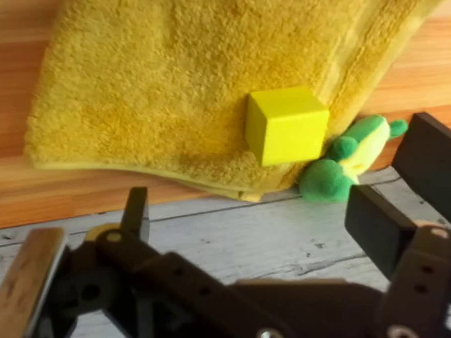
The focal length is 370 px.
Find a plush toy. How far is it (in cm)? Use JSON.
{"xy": [328, 178], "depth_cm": 21.7}
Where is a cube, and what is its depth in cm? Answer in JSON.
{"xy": [286, 122], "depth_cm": 17.3}
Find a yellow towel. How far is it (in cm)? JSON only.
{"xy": [168, 46], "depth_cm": 16.6}
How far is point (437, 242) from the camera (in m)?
0.106
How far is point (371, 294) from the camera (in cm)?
8.8
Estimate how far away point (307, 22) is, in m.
0.171
